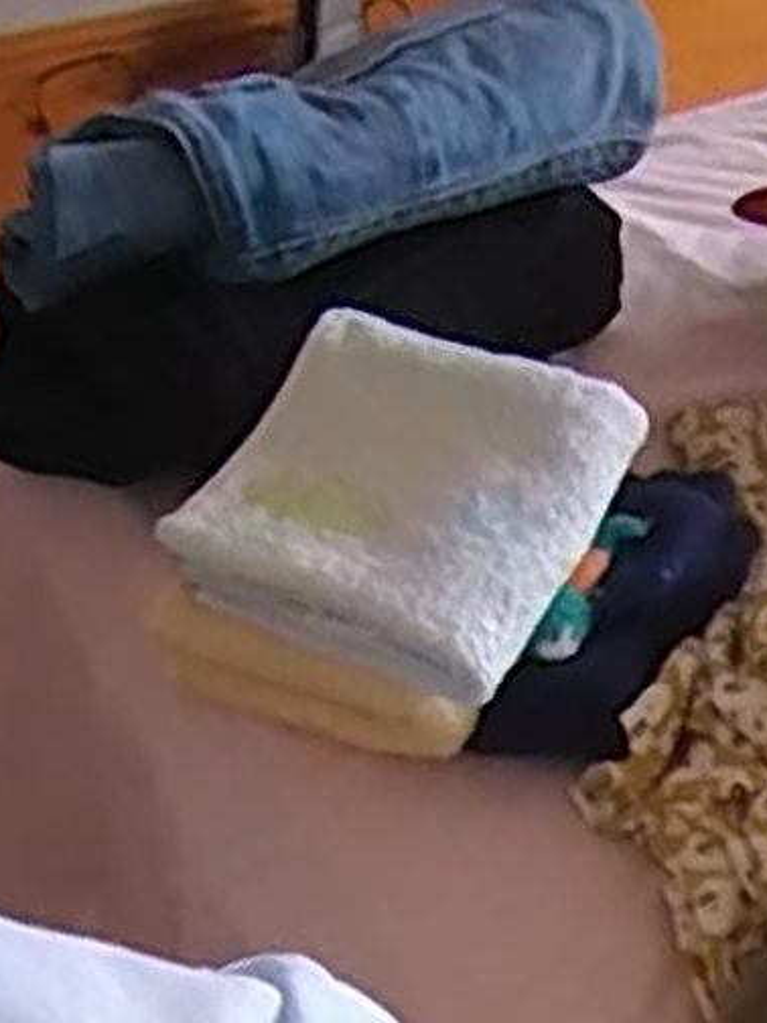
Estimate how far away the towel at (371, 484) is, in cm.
53.7
